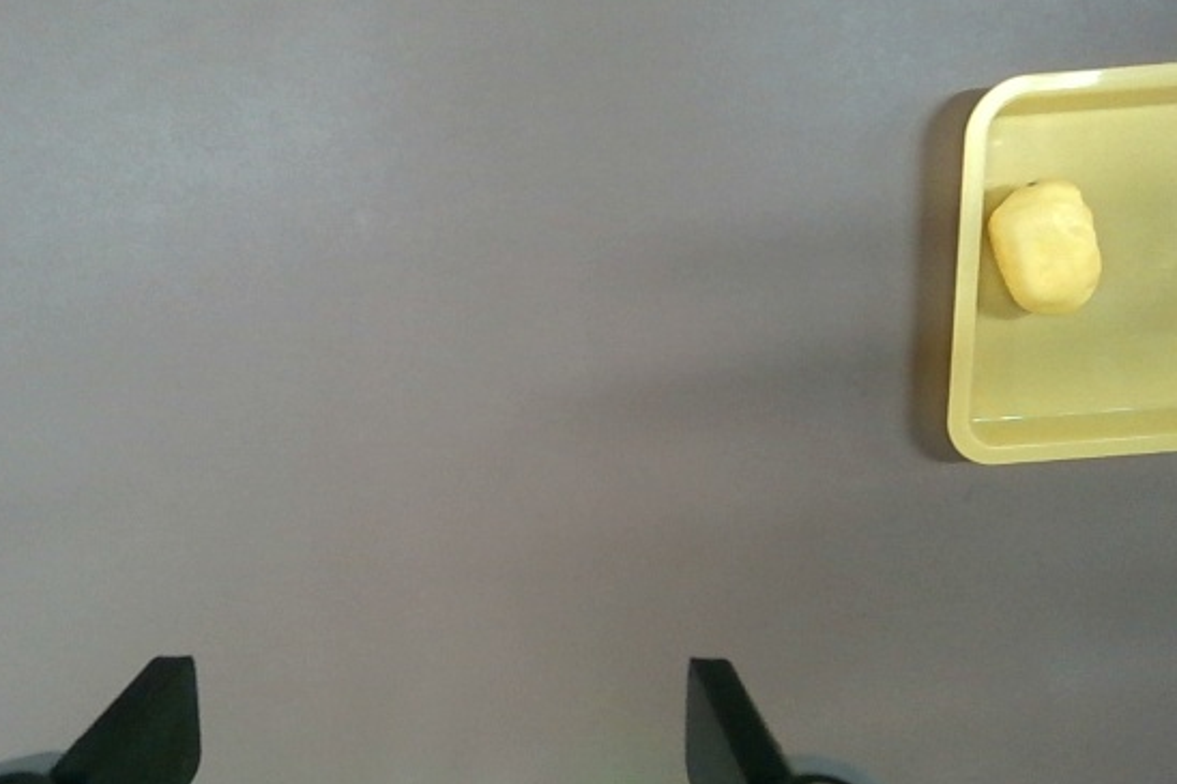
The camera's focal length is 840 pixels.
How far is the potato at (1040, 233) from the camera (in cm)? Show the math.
Real span ≈ 8.5 cm
Edge pixels: (1030, 185), (1058, 311)
Apparent span = sqrt((1058 - 1030)^2 + (311 - 185)^2) = 129 px
Distance from the camera = focal length * real span / apparent span = 840 * 8.5 / 129 = 55.3 cm
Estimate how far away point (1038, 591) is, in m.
0.628
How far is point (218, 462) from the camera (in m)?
0.609
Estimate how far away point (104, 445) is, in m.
0.606
